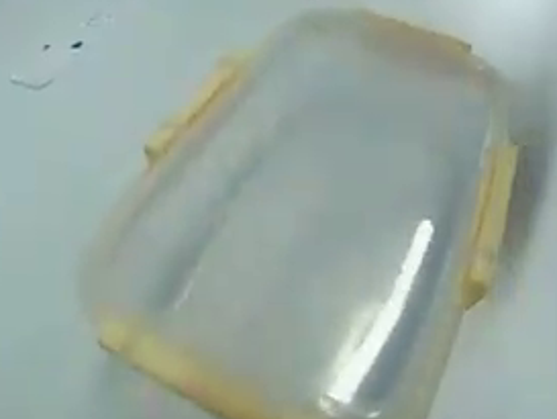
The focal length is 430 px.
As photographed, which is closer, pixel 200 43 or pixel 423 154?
pixel 423 154

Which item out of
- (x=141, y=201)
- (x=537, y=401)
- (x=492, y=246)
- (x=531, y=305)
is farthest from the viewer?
(x=141, y=201)

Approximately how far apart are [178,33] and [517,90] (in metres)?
0.261

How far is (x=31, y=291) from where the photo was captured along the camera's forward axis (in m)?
0.195

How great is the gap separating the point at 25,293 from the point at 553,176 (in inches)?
12.16

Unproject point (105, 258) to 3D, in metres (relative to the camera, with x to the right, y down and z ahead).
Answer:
(-0.087, 0.023, 0.204)

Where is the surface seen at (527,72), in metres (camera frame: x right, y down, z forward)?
(0.193, -0.113, 0.290)

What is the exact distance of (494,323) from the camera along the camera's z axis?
0.177 m

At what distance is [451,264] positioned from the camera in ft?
0.644

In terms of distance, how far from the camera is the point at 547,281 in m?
0.188

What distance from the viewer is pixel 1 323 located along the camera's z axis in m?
0.184

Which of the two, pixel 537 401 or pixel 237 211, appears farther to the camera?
pixel 237 211

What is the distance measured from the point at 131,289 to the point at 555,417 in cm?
20.7

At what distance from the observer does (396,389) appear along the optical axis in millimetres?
163

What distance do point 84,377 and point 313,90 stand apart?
0.209 m

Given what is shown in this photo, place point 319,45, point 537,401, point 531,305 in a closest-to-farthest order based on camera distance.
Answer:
point 537,401 < point 531,305 < point 319,45

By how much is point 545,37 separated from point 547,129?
0.479ft

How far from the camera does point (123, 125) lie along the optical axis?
0.259m

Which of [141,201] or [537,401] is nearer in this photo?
[537,401]

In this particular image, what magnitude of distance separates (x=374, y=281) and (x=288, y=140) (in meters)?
0.096

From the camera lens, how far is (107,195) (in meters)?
0.227

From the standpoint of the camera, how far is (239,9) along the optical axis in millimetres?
337

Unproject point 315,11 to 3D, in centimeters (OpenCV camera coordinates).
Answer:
(2.7, -16.4, 33.1)
